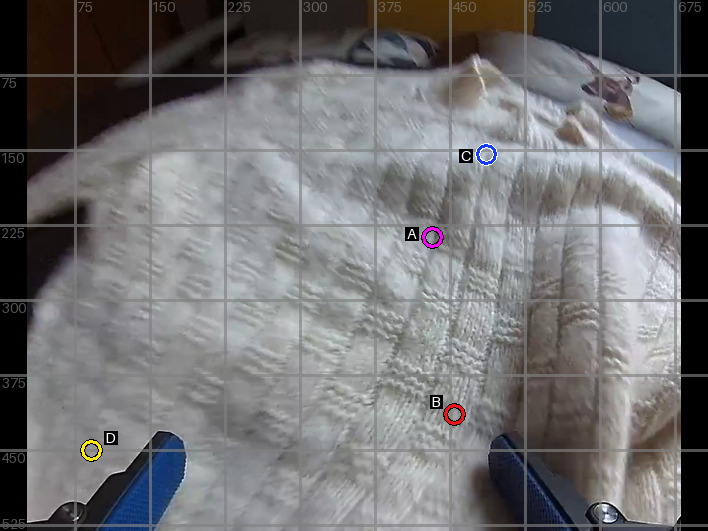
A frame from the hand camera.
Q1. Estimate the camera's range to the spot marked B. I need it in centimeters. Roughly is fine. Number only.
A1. 11

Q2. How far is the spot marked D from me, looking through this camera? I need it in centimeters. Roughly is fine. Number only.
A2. 10

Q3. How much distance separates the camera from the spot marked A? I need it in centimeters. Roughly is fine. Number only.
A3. 16

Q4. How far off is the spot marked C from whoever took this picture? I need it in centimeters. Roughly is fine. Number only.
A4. 19

